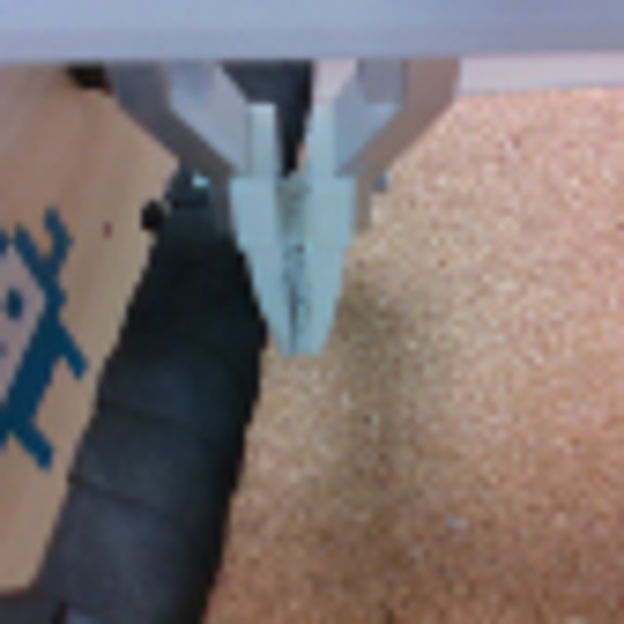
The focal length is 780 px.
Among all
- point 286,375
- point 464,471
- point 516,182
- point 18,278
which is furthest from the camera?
point 516,182

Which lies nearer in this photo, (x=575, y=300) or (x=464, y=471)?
(x=464, y=471)

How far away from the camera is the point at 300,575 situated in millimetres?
281

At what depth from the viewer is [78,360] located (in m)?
0.299

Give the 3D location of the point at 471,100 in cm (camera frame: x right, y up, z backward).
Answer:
(8.4, 11.8, -43.4)

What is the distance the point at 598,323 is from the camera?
333 millimetres

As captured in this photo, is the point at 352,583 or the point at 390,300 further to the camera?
the point at 390,300

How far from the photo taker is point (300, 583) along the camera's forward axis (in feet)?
0.916

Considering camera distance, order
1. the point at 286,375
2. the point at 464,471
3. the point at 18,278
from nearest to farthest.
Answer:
the point at 18,278, the point at 464,471, the point at 286,375

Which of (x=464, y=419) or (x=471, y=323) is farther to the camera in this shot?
(x=471, y=323)

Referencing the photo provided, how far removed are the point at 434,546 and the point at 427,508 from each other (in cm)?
1.4

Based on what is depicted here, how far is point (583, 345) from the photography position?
327 mm

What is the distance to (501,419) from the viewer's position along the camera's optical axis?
311mm

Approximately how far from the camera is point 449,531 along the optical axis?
0.285 meters

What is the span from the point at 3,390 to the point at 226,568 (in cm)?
10.1

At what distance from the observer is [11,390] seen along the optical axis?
0.263 m

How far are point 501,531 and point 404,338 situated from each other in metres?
0.094

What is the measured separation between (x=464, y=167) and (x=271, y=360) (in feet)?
0.488

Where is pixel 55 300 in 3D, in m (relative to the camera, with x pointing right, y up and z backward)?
(-0.096, 0.005, -0.287)

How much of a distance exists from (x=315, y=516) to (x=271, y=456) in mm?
31

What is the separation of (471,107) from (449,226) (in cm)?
9.0

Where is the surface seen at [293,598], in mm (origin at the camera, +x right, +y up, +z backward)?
(-9, -100, -276)

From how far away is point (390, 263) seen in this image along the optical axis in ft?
1.209
